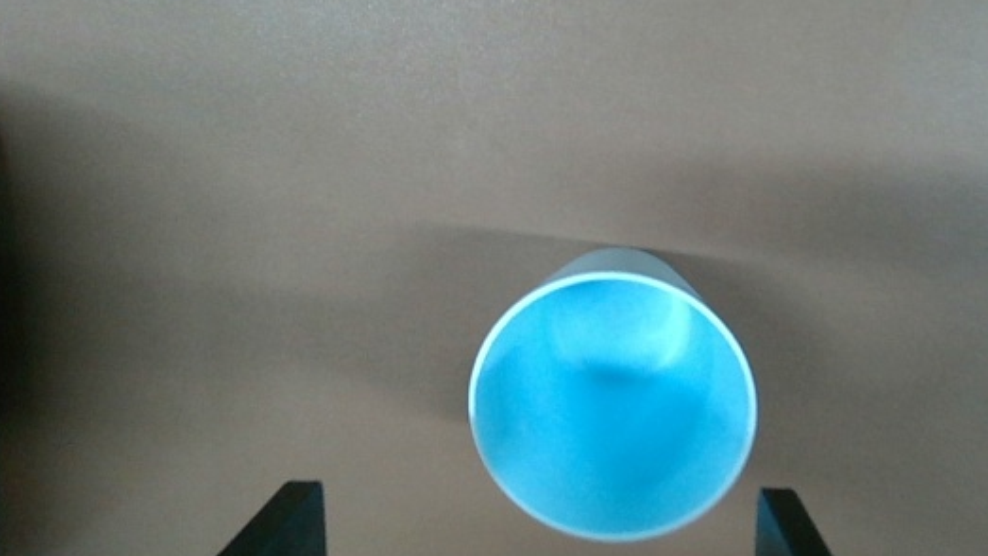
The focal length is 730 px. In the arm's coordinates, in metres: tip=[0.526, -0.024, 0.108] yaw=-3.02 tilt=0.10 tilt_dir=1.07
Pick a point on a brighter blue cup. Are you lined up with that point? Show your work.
Brighter blue cup: pixel (613, 407)
Going straight down, the gripper lands at: (578, 360)
Gap right in the picture: about 0.012 m
Gap up in the picture: about -0.015 m
Picture right, in the arm's axes = (cos(yaw), sin(yaw)) = (cos(-3.02), sin(-3.02)) = (-0.993, -0.121)
Picture up, in the arm's axes = (-sin(yaw), cos(yaw)) = (0.121, -0.993)
Move = gap right * picture right + gap up * picture up = 0.012 * (-0.993, -0.121) + (-0.015) * (0.121, -0.993) = (-0.014, 0.013) m
Target = tip + move = (0.526, -0.024) + (-0.014, 0.013) = (0.512, -0.011) m
Length of the move = sqrt((-0.014)^2 + 0.013^2) = 0.019 m
Lined up (within 0.02 m)? 0.019 < 0.02, so yes
